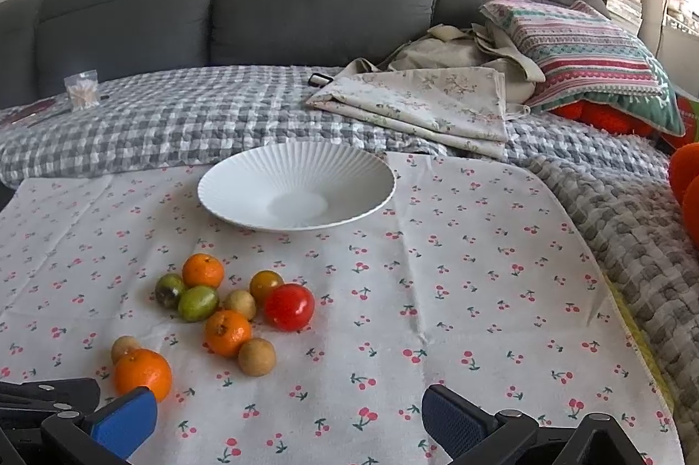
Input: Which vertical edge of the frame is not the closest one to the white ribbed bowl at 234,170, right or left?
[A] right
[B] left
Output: A
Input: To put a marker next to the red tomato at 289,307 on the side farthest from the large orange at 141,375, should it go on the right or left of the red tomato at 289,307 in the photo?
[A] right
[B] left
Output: A
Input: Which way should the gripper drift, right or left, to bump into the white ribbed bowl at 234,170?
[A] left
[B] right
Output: A
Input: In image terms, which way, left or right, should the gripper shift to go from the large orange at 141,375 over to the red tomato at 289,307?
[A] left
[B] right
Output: B
